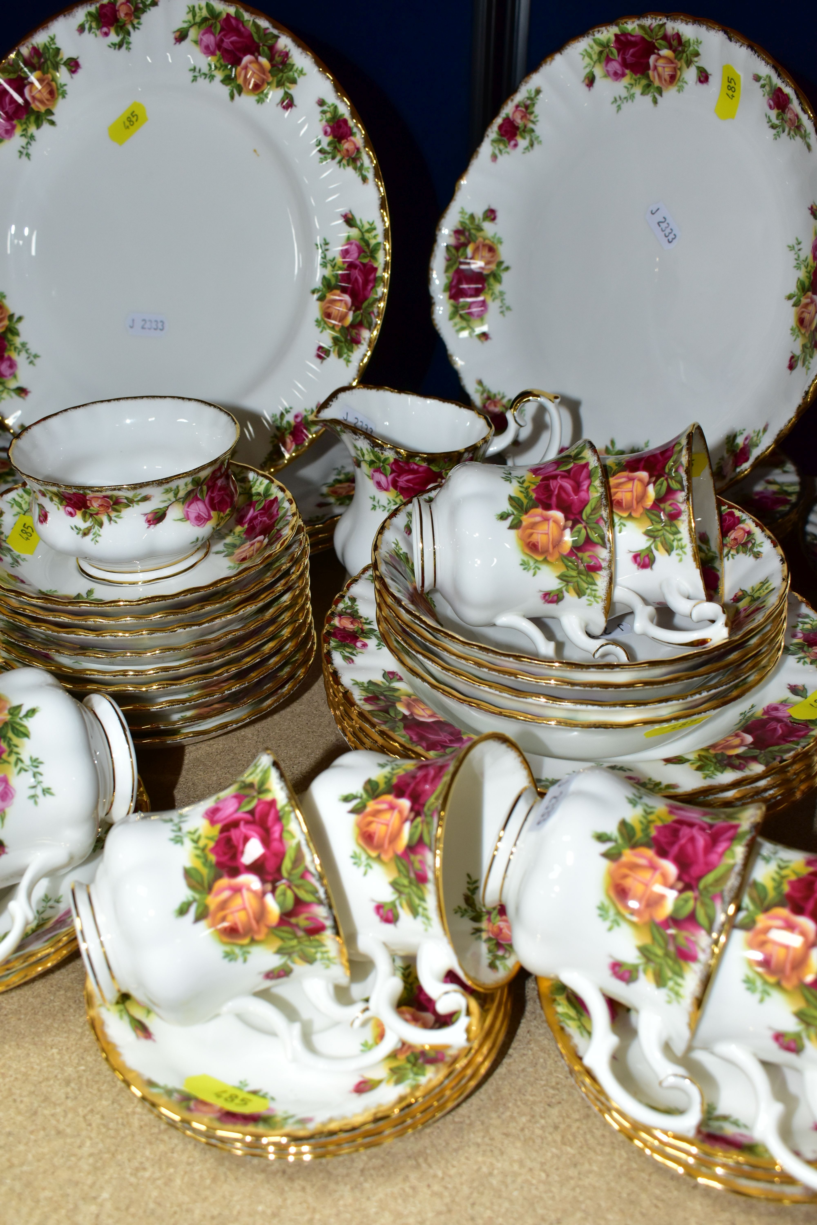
Report the longest visible dimension of the cup handle at pixel (605,1058). 2.4 in
If you measured the teacup at pixel (227,919) with a tape, what would you get along its longest side? 5.1 in
How broad is the teacup at pixel (227,919)? 3.3 in
What's the biggest dimension of the tea saucer at pixel (284,1094)? 4.8 in
How far is the tea saucer at pixel (284,1094) located from the teacup at pixel (227,919)? 2.4 in
